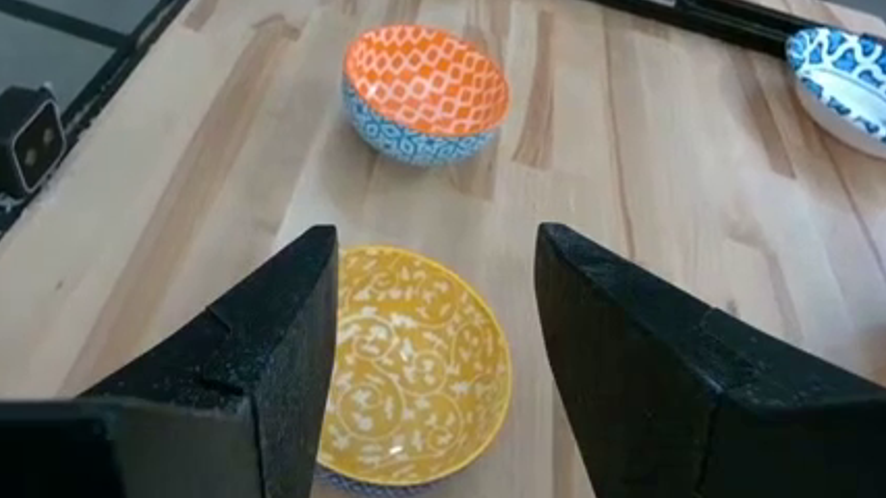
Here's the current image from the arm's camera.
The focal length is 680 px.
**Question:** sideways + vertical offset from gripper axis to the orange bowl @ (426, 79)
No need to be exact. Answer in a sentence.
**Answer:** The alignment correction needed for the orange bowl @ (426, 79) in the tool frame is 2 centimetres right and 8 centimetres down.

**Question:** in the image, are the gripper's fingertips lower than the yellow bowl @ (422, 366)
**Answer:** No.

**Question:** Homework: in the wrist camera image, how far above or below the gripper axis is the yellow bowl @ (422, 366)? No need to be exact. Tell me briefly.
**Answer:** Around 18 centimetres down, I think.

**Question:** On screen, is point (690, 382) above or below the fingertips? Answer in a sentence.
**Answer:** Point (690, 382) appears below the fingertips in the image.

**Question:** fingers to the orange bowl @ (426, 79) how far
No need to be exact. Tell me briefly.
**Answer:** About 43 centimetres straight-line.

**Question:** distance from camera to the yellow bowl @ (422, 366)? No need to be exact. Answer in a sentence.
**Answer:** The yellow bowl @ (422, 366) sits about 37 centimetres away.

